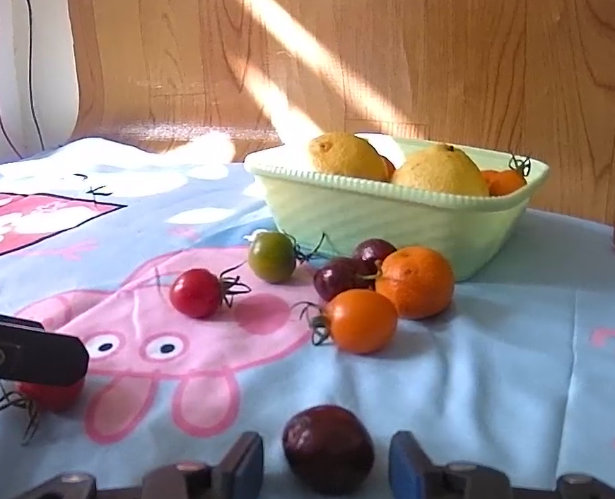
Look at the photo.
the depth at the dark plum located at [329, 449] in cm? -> Approximately 13.8 cm.
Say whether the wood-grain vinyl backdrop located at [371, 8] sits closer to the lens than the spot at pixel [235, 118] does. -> Yes.
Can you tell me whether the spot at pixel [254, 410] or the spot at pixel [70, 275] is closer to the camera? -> The spot at pixel [254, 410].
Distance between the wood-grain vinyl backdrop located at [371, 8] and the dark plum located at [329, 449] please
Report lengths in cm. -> Approximately 44.3 cm.
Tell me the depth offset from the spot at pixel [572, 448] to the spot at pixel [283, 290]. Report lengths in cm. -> Approximately 11.9 cm.
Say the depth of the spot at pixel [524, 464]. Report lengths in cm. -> Approximately 15.8 cm.
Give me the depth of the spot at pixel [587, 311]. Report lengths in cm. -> Approximately 25.5 cm.
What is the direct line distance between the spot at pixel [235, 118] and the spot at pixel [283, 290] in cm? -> Approximately 37.2 cm.
